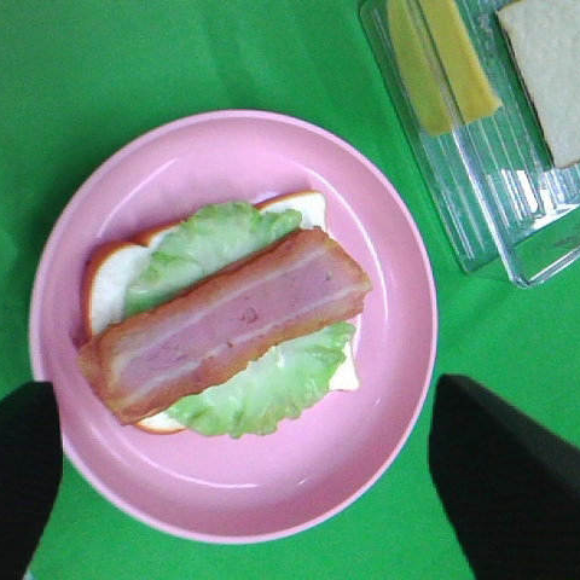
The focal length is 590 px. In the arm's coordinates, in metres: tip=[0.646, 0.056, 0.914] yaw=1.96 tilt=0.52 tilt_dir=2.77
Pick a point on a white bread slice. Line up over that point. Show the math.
White bread slice: at (569, 45)
Going straight down, the gripper lands at: (109, 335)
Error right in the image ≈ 0.263 m
Error up in the image ≈ 0.165 m
Image right, in the arm's axes = (cos(yaw), sin(yaw)) = (cos(1.96), sin(1.96)) = (-0.379, 0.925)
Image up, in the arm's axes = (-sin(yaw), cos(yaw)) = (-0.925, -0.379)
Move = error right × image right + error up × image up = 0.263 × (-0.379, 0.925) + 0.165 × (-0.925, -0.379) = (-0.252, 0.181) m
Target = tip + move = (0.646, 0.056) + (-0.252, 0.181) = (0.394, 0.237) m
Distance to move = √((-0.252)² + 0.181²) = 0.310 m
Lined up to begin with (within 0.02 m)? 0.310 ≥ 0.02, so no
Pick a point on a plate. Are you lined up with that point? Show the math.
Plate: at (224, 489)
Going straight down, the gripper lands at: (109, 335)
Error right in the image ≈ 0.064 m
Error up in the image ≈ -0.082 m
Image right, in the arm's axes = (cos(yaw), sin(yaw)) = (cos(1.96), sin(1.96)) = (-0.379, 0.925)
Image up, in the arm's axes = (-sin(yaw), cos(yaw)) = (-0.925, -0.379)
Move = error right × image right + error up × image up = 0.064 × (-0.379, 0.925) + (-0.082) × (-0.925, -0.379) = (0.052, 0.090) m
Target = tip + move = (0.646, 0.056) + (0.052, 0.090) = (0.698, 0.146) m
Distance to move = √(0.052² + 0.090²) = 0.104 m
Lined up (within 0.02 m)? 0.104 ≥ 0.02, so no
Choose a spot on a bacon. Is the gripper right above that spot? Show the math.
Bacon: at (301, 284)
Going straight down, the gripper lands at: (109, 335)
Error right in the image ≈ 0.093 m
Error up in the image ≈ 0.024 m
Image right, in the arm's axes = (cos(yaw), sin(yaw)) = (cos(1.96), sin(1.96)) = (-0.379, 0.925)
Image up, in the arm's axes = (-sin(yaw), cos(yaw)) = (-0.925, -0.379)
Move = error right × image right + error up × image up = 0.093 × (-0.379, 0.925) + 0.024 × (-0.925, -0.379) = (-0.057, 0.077) m
Target = tip + move = (0.646, 0.056) + (-0.057, 0.077) = (0.589, 0.133) m
Distance to move = √((-0.057)² + 0.077²) = 0.096 m
Lined up (within 0.02 m)? 0.096 ≥ 0.02, so no
